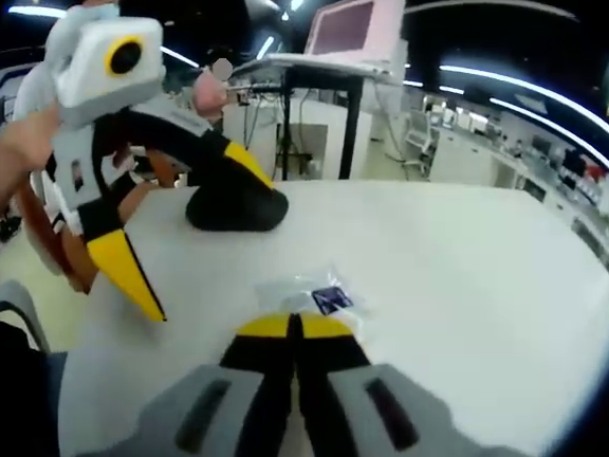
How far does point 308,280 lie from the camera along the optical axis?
0.153 meters

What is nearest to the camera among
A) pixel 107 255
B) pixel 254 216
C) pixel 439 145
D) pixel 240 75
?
pixel 107 255

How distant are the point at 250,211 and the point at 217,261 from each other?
0.181ft

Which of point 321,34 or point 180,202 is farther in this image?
point 321,34

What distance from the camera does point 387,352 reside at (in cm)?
10.9

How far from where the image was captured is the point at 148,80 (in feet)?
0.299

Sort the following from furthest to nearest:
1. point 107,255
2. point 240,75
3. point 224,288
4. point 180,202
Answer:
point 240,75 > point 180,202 > point 224,288 > point 107,255

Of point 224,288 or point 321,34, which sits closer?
point 224,288

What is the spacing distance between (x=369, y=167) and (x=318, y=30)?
237.1 cm

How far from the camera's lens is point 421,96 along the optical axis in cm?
353.9

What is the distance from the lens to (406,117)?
2.765 metres

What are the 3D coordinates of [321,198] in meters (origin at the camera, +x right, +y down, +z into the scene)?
(0.021, -0.035, 0.259)

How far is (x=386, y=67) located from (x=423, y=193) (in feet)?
0.795

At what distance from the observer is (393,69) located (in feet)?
1.005

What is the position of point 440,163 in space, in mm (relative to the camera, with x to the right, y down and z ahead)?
(1669, -766, 2263)

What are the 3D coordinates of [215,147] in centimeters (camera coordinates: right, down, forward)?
(-6.4, -5.8, 14.3)

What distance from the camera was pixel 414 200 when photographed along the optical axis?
28.5 cm

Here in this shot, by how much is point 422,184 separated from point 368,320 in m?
0.302

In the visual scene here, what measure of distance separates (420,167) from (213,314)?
3240mm

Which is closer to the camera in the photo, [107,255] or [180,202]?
[107,255]

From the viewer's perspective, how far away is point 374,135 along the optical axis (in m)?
3.427

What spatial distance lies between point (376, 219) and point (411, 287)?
9.5cm

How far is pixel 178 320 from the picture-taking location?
111 millimetres
